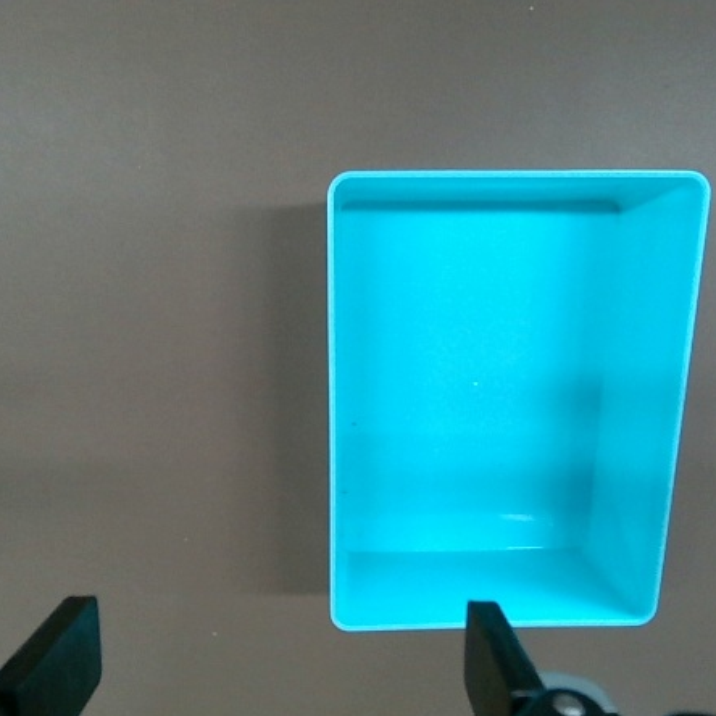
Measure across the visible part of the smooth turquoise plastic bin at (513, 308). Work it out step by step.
Physical span: about 25.4 cm
Edges: (331, 400), (682, 400)
Apparent span = 682 - 331 = 351 px
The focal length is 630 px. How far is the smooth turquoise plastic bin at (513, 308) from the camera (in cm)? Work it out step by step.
Distance from the camera = focal length * physical span / apparent span = 630 * 25.4 / 351 = 45.6 cm
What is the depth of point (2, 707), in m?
0.11
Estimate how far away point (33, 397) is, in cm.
50.9
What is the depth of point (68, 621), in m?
0.13
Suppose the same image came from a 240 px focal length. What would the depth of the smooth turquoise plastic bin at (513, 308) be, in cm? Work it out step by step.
Distance from the camera = focal length * physical span / apparent span = 240 * 25.4 / 351 = 17.4 cm
